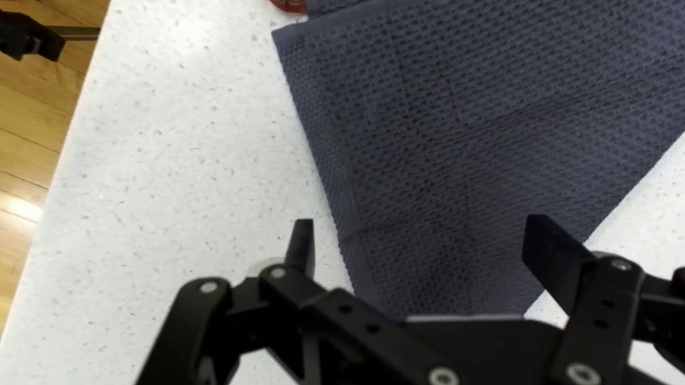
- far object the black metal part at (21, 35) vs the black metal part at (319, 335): the black metal part at (21, 35)
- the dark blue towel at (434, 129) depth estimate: 23 cm
